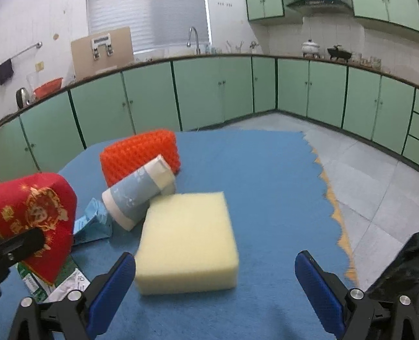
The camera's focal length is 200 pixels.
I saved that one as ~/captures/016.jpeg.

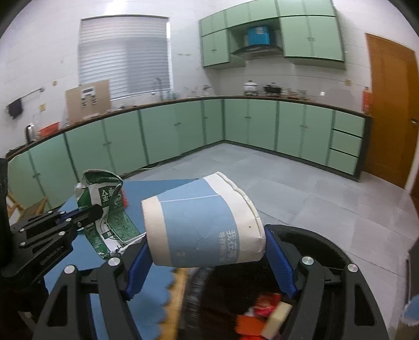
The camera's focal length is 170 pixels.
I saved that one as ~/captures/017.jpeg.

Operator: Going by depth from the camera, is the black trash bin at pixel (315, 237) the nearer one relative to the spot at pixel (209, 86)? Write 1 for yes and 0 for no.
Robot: 1
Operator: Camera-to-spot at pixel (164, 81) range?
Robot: 2316 mm
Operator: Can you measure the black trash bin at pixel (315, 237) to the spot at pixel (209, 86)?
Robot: 3154 mm
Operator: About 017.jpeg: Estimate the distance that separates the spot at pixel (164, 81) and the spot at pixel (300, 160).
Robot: 2265 mm
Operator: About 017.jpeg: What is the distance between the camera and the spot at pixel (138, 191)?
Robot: 552 mm
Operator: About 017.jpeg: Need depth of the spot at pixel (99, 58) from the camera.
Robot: 1514 mm
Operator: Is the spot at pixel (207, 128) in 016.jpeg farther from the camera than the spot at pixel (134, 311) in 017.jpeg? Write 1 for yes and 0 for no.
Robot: 1
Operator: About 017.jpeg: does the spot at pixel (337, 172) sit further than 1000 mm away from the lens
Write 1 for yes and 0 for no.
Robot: 1
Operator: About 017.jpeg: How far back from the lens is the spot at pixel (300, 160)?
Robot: 1926 mm
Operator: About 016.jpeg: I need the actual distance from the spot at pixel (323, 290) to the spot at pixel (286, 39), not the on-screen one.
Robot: 3231 mm
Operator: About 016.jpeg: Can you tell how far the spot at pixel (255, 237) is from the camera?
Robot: 175 mm
